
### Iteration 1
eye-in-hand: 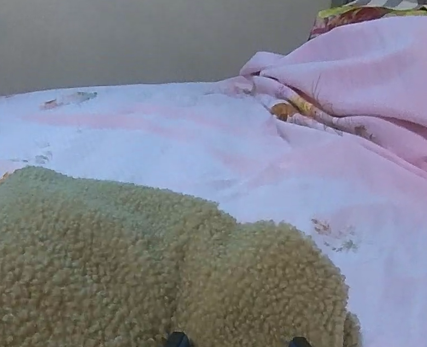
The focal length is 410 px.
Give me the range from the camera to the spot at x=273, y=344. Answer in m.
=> The spot at x=273, y=344 lies at roughly 0.121 meters from the camera.
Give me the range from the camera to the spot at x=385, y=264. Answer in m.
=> From where the picture was taken, the spot at x=385, y=264 is about 0.285 meters away.

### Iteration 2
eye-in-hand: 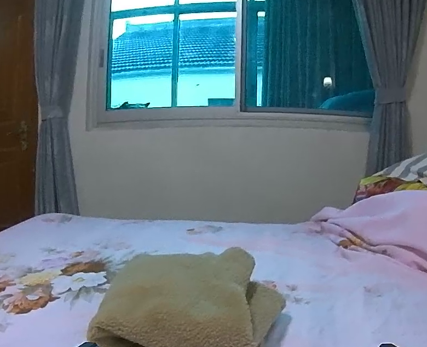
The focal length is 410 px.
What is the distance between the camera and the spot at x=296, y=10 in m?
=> The camera sees the spot at x=296, y=10 at a depth of 2.154 meters.
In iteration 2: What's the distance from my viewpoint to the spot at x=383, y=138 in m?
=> From where the picture was taken, the spot at x=383, y=138 is about 1.917 meters away.
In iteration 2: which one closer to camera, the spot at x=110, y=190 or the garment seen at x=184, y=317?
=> Out of the spot at x=110, y=190 and the garment seen at x=184, y=317, closest to the camera is the garment seen at x=184, y=317.
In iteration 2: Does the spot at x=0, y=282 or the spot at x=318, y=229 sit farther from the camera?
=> Of the spot at x=0, y=282 and the spot at x=318, y=229, the one sitting further away is the spot at x=318, y=229.
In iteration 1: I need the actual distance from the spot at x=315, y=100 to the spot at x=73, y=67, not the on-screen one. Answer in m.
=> The Euclidean distance from the spot at x=315, y=100 to the spot at x=73, y=67 measures 1.323 meters.
